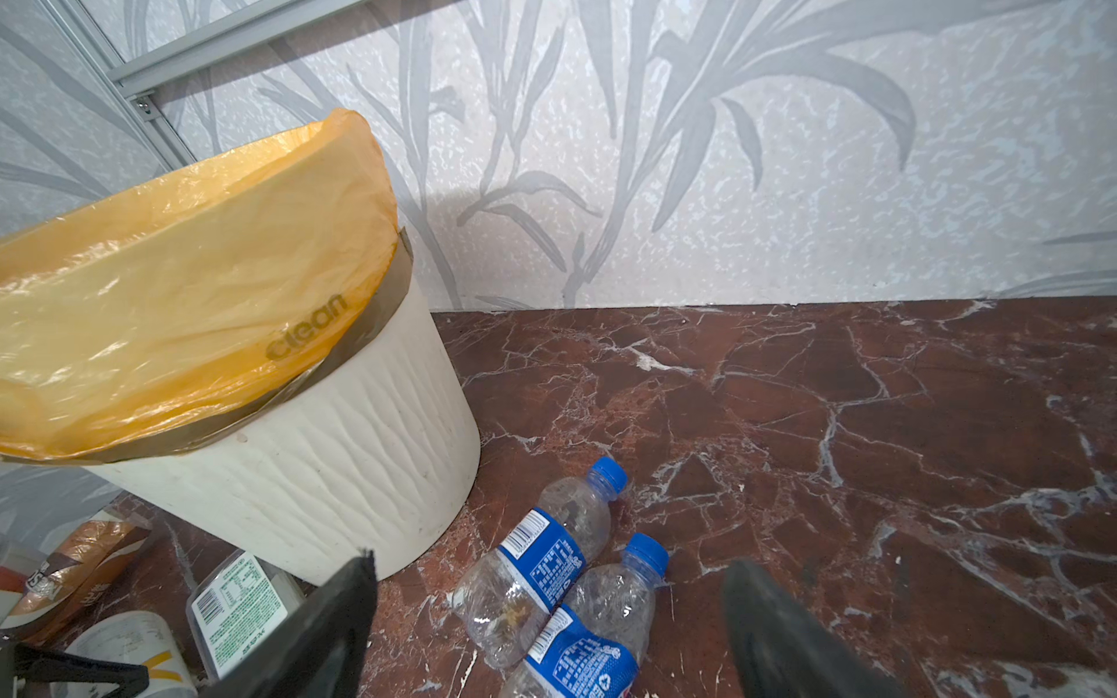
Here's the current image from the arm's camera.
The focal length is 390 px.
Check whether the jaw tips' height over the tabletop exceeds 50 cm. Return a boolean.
false

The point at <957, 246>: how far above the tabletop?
around 4.2 cm

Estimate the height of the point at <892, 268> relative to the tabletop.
around 2.1 cm

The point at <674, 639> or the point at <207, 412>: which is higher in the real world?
the point at <207, 412>

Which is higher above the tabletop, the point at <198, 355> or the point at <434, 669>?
the point at <198, 355>

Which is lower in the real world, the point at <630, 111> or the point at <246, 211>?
the point at <630, 111>

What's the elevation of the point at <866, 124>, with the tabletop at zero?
around 16.8 cm

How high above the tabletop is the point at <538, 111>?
around 23.4 cm

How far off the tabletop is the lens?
around 33.0 cm

